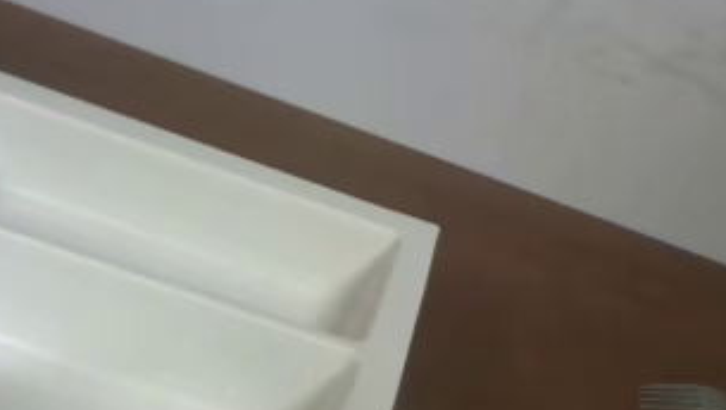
<question>How far is the point at (144, 234) from me, looking through this camera? (Unit: inches) No need to be exact. Digits only.</question>
<answer>17</answer>
<question>How far is the point at (51, 15) from me, looking through this camera? (Unit: inches) No need to be exact. Digits only.</question>
<answer>25</answer>
<question>How far is the point at (410, 187) from me, looking through this camera? (Unit: inches) No need to be exact. Digits only.</question>
<answer>22</answer>
<question>How far is the point at (455, 172) from me, looking through this camera? (Unit: inches) No need to be exact. Digits only.</question>
<answer>24</answer>
<question>How far is the point at (524, 365) from me, looking through this camera? (Unit: inches) No need to be exact. Digits only.</question>
<answer>16</answer>
